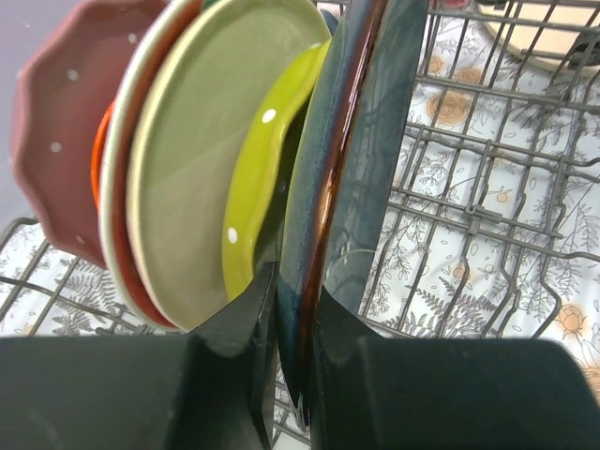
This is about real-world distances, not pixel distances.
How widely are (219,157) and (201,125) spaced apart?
0.021 metres

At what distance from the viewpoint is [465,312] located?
28.6 cm

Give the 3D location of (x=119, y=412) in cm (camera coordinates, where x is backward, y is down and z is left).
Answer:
(-3.0, 1.5, 1.4)

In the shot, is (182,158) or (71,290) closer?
(182,158)

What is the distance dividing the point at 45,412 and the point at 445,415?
33 millimetres

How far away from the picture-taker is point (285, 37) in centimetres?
20.6

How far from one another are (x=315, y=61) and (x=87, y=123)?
0.150 m

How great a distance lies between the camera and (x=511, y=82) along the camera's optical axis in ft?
1.137

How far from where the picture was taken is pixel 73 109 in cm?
21.4

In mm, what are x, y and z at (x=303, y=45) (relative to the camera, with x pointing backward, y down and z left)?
(-221, -111, -6)

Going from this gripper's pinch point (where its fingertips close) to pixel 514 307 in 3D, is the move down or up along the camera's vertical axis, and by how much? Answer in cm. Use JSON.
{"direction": "down", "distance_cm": 4.3}

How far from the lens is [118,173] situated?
0.469 feet

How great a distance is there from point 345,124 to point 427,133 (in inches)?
11.20

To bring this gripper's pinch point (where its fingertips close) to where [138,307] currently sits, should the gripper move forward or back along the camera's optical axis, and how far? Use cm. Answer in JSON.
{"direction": "forward", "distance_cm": 2.8}

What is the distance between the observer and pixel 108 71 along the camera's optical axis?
0.229m

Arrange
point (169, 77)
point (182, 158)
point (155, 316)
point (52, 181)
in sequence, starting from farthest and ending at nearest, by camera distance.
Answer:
point (52, 181)
point (155, 316)
point (182, 158)
point (169, 77)

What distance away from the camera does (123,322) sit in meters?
0.327

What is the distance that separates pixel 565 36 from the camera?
32.3 cm

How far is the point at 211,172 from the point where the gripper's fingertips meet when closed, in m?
0.070

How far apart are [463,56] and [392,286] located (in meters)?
0.248

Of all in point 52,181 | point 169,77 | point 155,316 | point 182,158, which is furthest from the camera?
point 52,181

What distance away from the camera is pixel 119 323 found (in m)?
0.327

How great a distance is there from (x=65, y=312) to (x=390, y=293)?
301mm

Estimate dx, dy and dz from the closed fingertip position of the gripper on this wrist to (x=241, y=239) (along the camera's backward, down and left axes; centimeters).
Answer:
(-0.2, -1.3, 2.0)

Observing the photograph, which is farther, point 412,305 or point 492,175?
point 492,175

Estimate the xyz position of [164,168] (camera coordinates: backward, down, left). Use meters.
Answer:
(-0.158, -0.026, 0.055)
